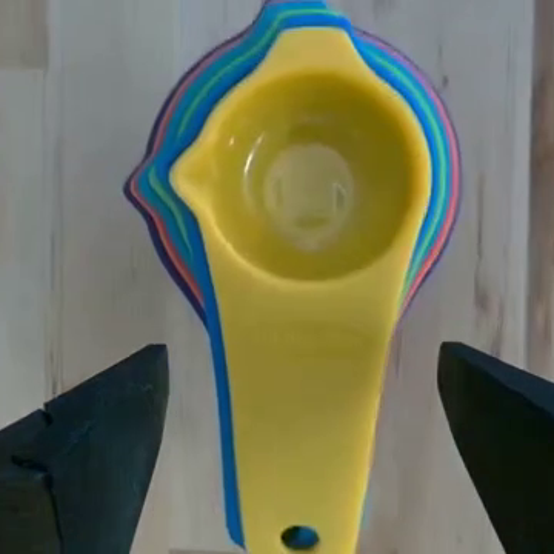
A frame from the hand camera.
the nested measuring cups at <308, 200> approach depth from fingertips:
28 mm
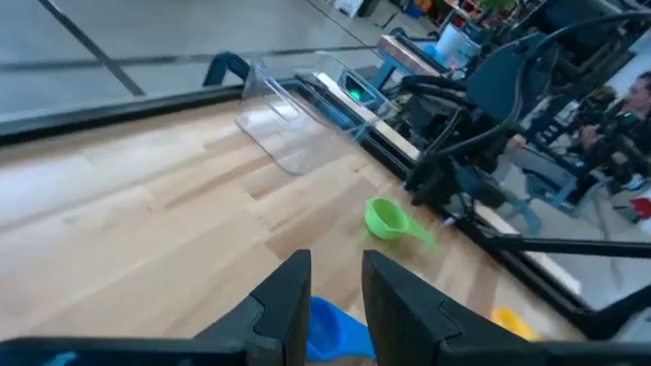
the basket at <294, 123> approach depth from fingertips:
430 mm
